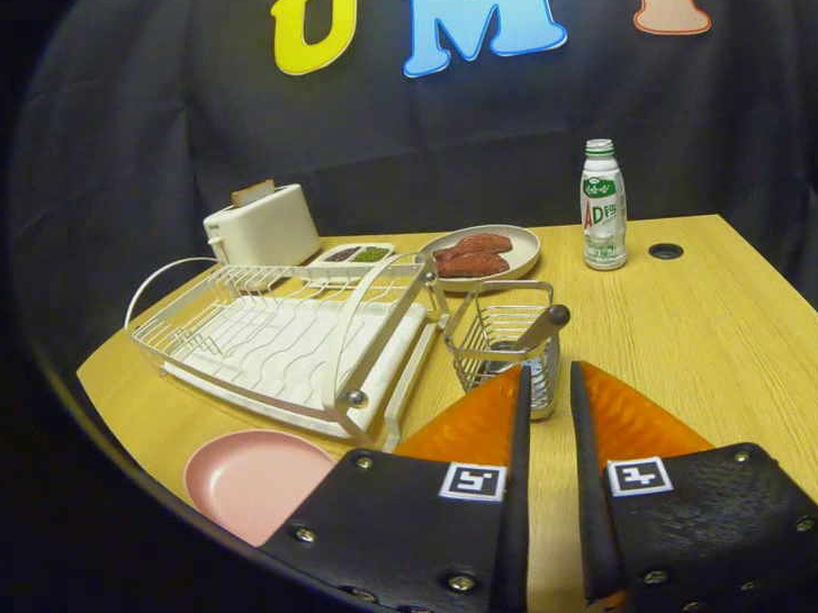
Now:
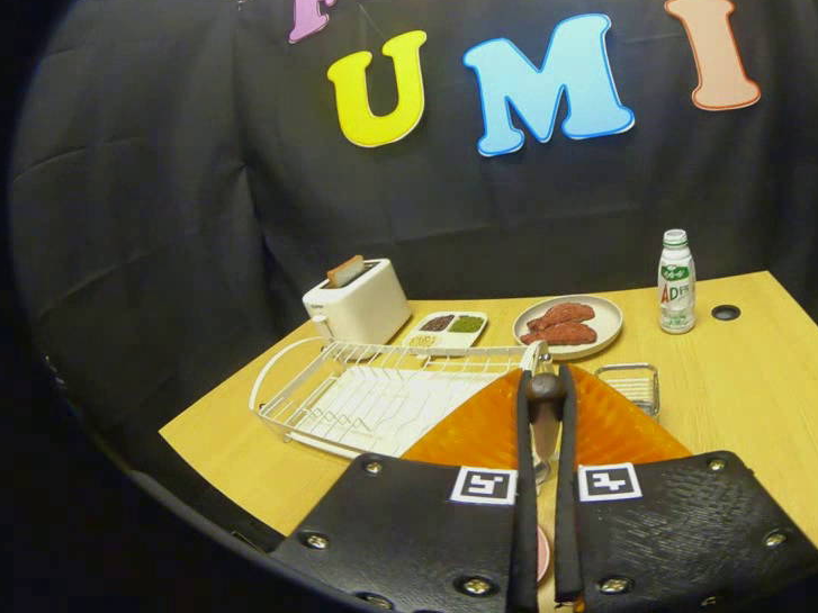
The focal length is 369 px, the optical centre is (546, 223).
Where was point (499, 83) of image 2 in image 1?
[431, 7]
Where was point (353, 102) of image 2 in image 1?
[290, 34]
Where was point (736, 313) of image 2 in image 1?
[678, 253]
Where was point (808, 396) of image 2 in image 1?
[772, 345]
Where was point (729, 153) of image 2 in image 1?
[673, 82]
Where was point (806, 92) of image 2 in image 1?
[763, 29]
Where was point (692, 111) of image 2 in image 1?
[634, 37]
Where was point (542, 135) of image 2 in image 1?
[469, 53]
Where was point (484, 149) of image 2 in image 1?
[409, 70]
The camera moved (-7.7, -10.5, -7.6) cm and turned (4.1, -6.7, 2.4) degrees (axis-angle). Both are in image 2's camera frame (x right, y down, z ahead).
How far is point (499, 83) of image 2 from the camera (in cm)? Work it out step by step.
Same point in image 1: (431, 7)
Lens distortion: too large to triangulate
Depth ≈ 72.7 cm
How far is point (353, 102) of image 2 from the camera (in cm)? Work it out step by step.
Same point in image 1: (290, 34)
Lens distortion: too large to triangulate
Depth ≈ 79.4 cm
